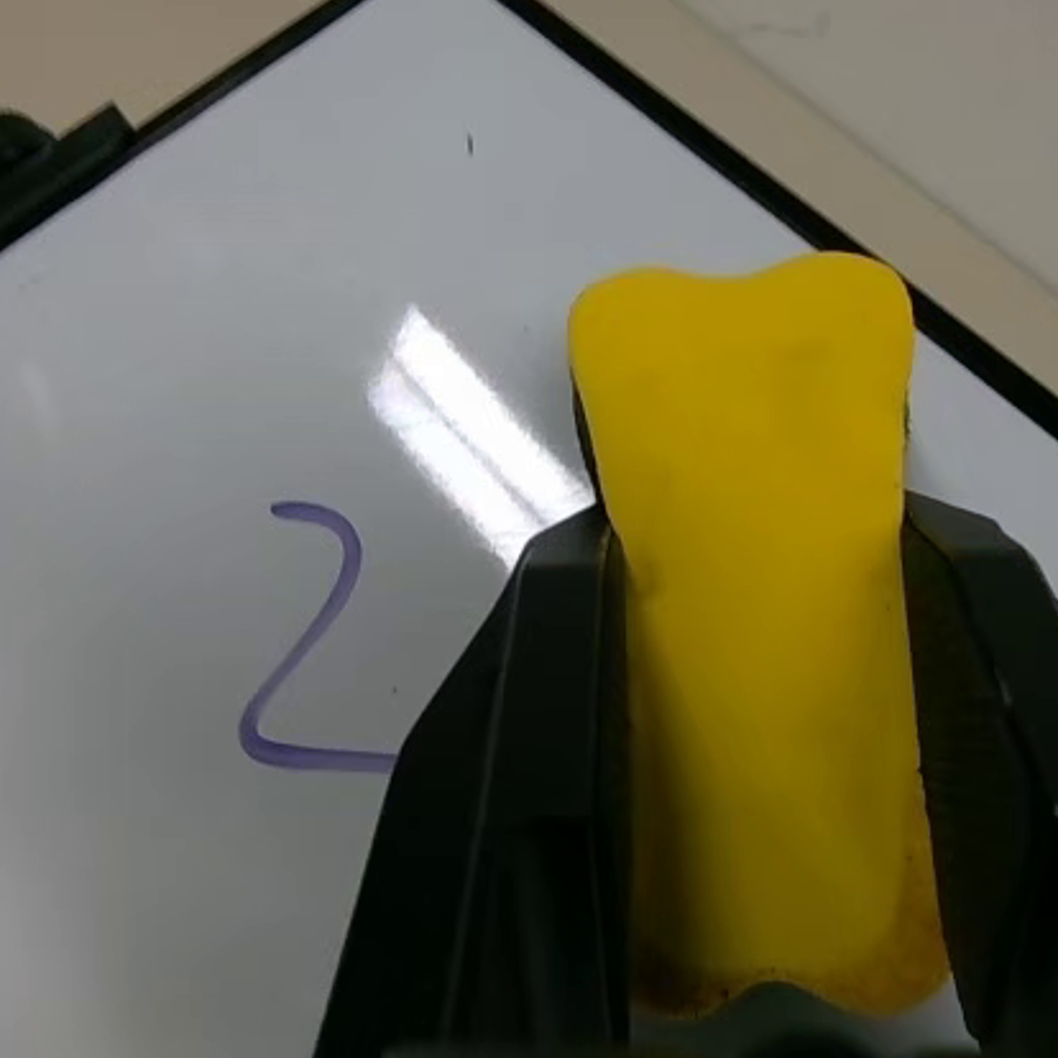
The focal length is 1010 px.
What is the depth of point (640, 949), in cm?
8.6
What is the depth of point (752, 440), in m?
0.10
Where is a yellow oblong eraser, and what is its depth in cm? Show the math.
Position in the image: (744, 397)
Edges: (738, 279), (775, 980)
Apparent size = sqrt((775 - 738)**2 + (980 - 279)**2) = 702 px
Physical size ~ 6.4 cm
Depth = focal length * physical size / apparent size = 1010 * 6.4 / 702 = 9.2 cm
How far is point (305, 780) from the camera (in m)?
0.12
